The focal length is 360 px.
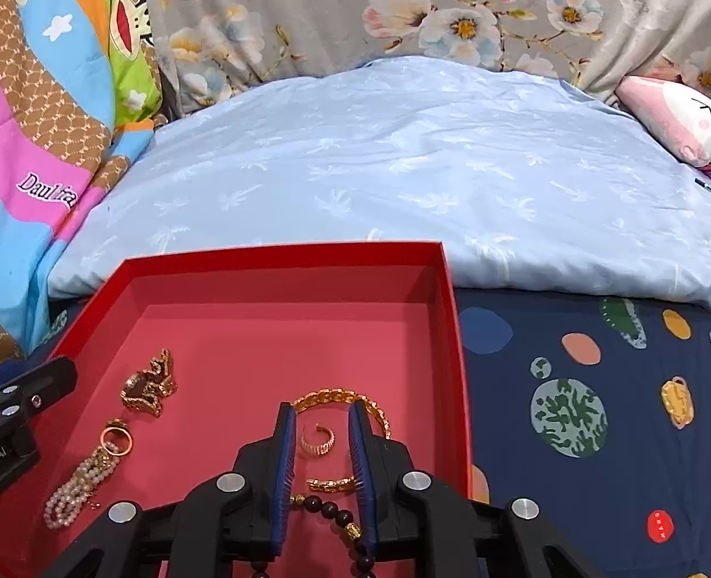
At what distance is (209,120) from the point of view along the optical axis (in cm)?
67.3

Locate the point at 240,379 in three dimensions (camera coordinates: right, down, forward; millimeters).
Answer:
(-70, 55, 205)

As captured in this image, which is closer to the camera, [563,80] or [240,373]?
[240,373]

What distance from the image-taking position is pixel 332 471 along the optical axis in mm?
156

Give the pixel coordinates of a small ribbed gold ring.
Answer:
[318, 439]

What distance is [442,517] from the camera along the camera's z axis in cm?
6.2

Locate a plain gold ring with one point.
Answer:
(118, 439)

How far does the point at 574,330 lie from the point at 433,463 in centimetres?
14.2

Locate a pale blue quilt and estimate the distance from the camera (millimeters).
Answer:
[406, 181], 325 millimeters

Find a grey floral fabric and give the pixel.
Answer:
[377, 3]

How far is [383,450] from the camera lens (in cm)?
9.0

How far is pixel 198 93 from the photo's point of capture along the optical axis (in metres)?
0.871

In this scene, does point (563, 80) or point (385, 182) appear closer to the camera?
point (385, 182)

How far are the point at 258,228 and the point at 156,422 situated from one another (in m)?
0.169

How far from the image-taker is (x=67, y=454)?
0.158 m

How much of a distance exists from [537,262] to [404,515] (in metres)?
0.211

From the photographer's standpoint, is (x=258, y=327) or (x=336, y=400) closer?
(x=336, y=400)

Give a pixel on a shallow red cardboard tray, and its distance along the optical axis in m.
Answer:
[452, 308], 0.169 m

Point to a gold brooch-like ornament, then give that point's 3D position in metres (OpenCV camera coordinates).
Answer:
[149,383], at (-0.128, 0.057, 0.191)

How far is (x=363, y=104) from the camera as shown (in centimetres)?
63.8

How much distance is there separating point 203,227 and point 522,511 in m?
0.305

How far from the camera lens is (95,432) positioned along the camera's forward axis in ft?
0.570

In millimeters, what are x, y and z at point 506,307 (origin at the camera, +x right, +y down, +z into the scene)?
(106, 11, 234)
